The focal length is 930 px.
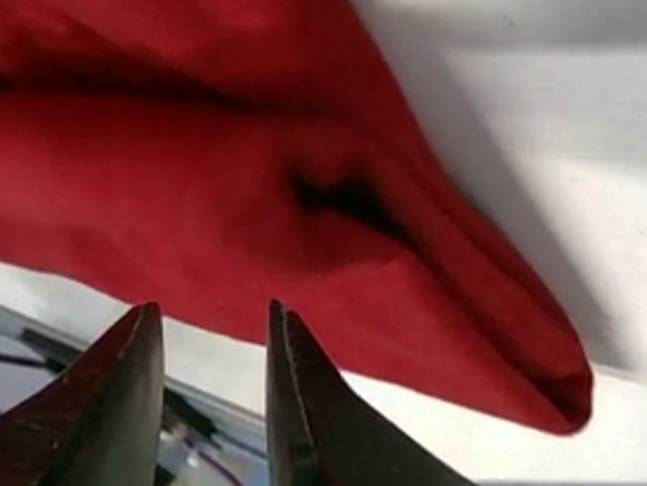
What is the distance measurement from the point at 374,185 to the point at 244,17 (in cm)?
4.2

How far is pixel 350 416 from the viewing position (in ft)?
0.322

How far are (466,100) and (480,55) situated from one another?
13 mm

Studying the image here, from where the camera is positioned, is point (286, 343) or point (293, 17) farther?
point (293, 17)

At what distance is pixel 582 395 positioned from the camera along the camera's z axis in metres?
0.215

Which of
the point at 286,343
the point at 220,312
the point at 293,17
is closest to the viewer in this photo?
the point at 286,343

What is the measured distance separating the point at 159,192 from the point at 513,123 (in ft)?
0.219

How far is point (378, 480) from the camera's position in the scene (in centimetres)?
8.0

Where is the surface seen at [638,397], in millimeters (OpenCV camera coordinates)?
(74, 36, 227)

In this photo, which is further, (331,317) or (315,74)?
(331,317)

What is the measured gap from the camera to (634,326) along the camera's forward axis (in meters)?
0.197

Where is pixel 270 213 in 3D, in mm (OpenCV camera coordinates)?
(-10, -6, 173)

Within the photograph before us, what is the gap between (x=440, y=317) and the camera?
19.2 cm

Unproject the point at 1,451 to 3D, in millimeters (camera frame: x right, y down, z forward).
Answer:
(-30, 20, 85)

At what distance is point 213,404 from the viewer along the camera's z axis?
558 mm

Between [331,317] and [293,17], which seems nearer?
[293,17]

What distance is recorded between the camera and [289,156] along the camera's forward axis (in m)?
0.167

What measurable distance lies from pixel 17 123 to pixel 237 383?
0.939 feet

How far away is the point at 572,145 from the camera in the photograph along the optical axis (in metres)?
0.153

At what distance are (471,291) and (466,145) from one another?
0.034 metres

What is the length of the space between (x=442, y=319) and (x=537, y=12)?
0.079 m

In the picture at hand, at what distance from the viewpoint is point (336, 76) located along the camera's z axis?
15.7 centimetres

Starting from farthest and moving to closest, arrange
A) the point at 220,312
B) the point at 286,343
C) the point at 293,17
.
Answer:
the point at 220,312, the point at 293,17, the point at 286,343
